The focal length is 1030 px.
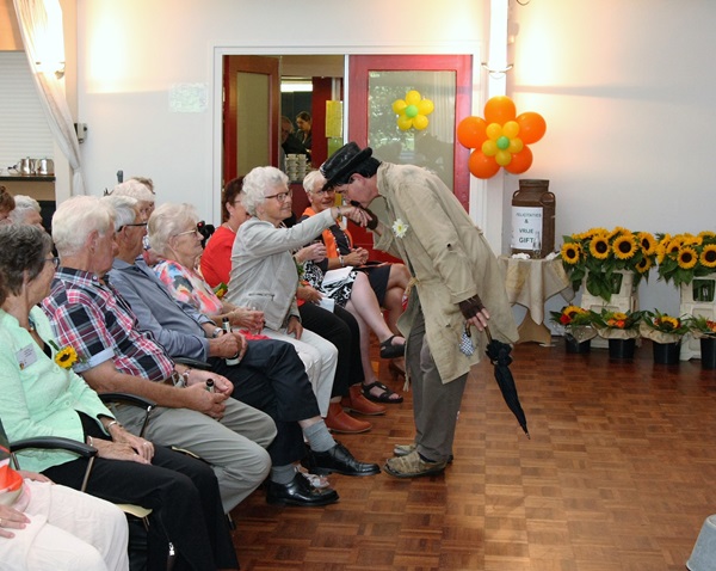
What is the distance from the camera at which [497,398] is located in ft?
20.4

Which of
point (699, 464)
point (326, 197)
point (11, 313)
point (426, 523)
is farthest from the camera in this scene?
point (326, 197)

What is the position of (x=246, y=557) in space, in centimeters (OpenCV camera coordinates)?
(-40, 97, 366)

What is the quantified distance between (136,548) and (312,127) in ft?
33.5

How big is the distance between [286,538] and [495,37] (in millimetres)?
5381

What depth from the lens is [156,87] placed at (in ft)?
29.8

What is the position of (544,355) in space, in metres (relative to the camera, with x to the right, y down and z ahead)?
(1.40, 0.52, 7.71)

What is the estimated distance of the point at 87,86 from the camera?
30.1ft

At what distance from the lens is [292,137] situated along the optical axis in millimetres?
11820

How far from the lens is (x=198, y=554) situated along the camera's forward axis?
296cm

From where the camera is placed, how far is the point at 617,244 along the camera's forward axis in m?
7.55

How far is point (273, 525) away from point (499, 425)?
6.19 feet

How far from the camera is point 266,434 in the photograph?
3.95 m

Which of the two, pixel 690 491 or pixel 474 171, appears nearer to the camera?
pixel 690 491

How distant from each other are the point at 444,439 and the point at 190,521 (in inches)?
73.1

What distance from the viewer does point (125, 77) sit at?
911cm

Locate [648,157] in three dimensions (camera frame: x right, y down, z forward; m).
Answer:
(2.41, -1.07, 8.52)

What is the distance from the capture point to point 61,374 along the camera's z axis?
3.01m

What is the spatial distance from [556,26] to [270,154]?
318 cm

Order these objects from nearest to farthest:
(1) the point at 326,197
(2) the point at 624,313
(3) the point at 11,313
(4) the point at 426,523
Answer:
(3) the point at 11,313 < (4) the point at 426,523 < (1) the point at 326,197 < (2) the point at 624,313

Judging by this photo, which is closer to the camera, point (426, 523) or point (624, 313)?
point (426, 523)

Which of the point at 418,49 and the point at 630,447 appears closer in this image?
the point at 630,447

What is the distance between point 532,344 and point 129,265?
4907 millimetres
